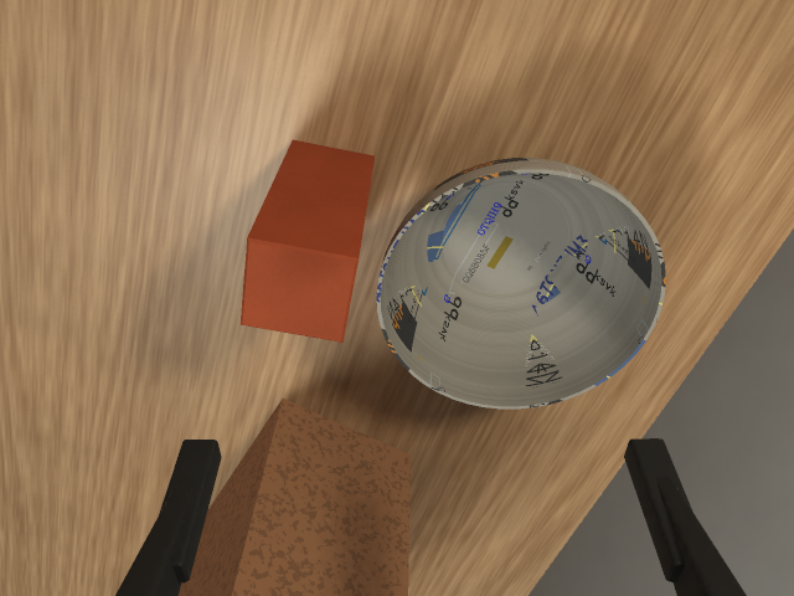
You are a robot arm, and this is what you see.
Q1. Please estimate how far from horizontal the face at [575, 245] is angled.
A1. Approx. 46 deg.

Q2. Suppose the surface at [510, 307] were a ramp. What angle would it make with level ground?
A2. Approx. 46 deg.

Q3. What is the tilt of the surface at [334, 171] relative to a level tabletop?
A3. Approx. 90 deg.

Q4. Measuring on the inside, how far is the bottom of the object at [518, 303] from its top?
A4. Approx. 4.4 centimetres.

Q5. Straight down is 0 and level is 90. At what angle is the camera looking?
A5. Approx. 33 deg.

